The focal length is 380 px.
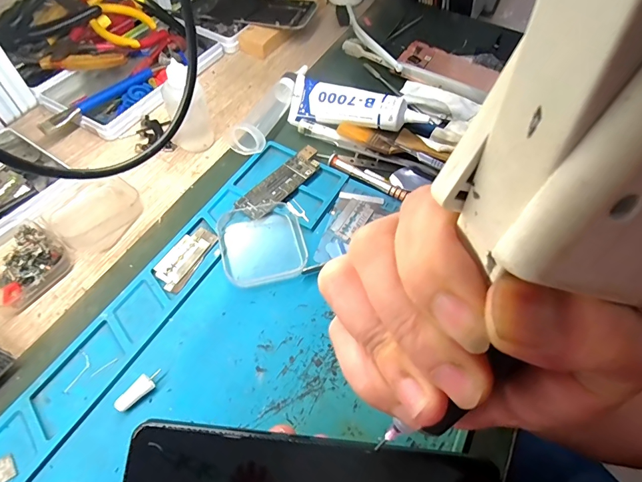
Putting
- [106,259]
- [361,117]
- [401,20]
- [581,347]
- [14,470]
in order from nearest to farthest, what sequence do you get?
[581,347], [14,470], [106,259], [361,117], [401,20]

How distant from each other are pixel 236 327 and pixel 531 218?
0.755ft

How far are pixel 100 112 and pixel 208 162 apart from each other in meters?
0.13

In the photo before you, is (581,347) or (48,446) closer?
(581,347)

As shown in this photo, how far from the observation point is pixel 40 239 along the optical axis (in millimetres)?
290

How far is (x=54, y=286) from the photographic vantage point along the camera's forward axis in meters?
0.28

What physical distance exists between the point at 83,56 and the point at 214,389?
35.8 centimetres

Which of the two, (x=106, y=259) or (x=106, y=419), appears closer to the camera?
(x=106, y=419)

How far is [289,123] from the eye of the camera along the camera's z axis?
0.38m

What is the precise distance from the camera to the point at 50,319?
0.879 feet

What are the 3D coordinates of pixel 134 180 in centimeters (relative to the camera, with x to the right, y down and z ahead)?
(-16.6, -5.4, 34.0)

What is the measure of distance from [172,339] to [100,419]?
60 mm

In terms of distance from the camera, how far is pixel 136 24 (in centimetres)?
43.6

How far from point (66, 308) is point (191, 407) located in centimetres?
12.1

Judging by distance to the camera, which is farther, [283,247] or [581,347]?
[283,247]

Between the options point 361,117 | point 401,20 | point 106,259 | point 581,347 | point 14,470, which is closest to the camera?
point 581,347

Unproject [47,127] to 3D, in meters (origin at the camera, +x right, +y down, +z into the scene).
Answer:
(-0.241, -0.100, 0.337)

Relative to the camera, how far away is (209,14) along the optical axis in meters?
0.47

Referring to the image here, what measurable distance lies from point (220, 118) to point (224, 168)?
76 millimetres

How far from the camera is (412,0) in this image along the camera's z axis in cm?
53.5

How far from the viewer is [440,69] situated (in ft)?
1.53

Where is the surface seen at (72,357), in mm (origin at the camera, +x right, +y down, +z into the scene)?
(-163, 76, 251)

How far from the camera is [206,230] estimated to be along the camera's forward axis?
307 mm
